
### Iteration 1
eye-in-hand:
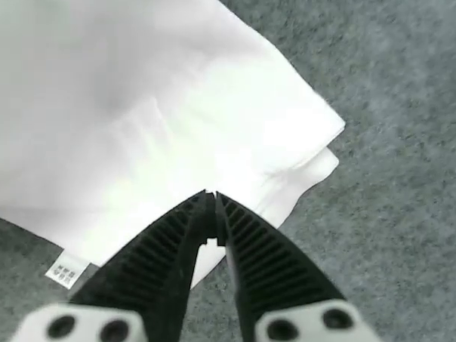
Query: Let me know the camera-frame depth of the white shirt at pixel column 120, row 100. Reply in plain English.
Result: The camera is 17.3 cm from the white shirt at pixel column 120, row 100.
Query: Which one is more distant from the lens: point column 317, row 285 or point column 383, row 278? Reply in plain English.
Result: Point column 383, row 278 is the more distant one.
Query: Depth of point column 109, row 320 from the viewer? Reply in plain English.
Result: About 7.4 cm from the camera.
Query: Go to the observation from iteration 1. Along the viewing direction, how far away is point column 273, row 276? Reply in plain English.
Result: I'd say 9.1 cm.
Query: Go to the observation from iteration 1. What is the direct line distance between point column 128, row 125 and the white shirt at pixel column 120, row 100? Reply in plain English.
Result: Estimated: 1.3 cm.

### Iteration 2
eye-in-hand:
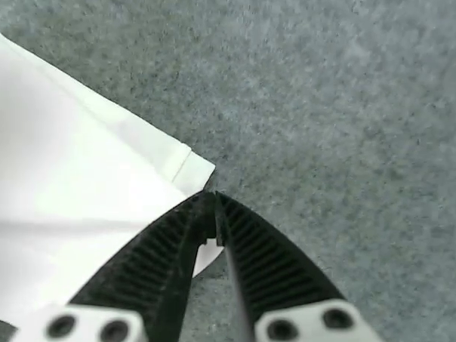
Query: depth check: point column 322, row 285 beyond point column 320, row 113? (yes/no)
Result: No
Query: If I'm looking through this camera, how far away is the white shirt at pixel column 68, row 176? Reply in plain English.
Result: Looks like 20.7 cm.
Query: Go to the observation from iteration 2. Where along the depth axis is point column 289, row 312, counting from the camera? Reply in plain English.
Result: 7.8 cm from the camera.
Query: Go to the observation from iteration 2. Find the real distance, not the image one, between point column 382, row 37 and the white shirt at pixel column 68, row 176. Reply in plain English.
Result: It's about 22.4 cm.
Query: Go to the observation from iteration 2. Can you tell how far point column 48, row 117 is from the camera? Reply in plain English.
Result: Approximately 20.4 cm.
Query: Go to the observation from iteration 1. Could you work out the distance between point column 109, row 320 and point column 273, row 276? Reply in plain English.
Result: I'd say 4.1 cm.
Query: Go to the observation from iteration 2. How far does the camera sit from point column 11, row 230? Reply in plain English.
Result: That's 20.7 cm.
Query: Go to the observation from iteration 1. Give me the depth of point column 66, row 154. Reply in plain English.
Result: Maybe 17.9 cm.
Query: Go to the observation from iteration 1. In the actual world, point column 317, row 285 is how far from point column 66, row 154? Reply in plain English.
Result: Roughly 14.5 cm.
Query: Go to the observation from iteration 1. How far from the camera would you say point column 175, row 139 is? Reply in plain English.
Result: Depth: 18.1 cm.
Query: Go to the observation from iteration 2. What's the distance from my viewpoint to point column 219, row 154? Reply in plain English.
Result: That's 22.4 cm.
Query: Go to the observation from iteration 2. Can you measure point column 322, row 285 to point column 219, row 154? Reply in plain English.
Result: Looks like 14.5 cm.
